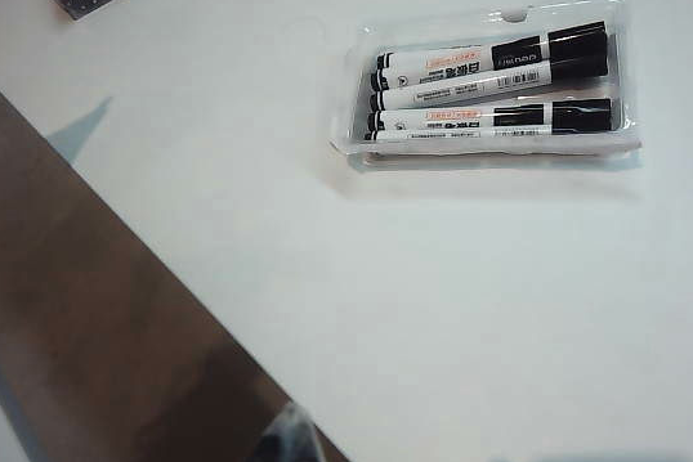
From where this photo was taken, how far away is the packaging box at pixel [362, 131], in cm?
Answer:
approximately 37.2cm
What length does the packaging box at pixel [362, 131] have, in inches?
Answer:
approximately 6.8in
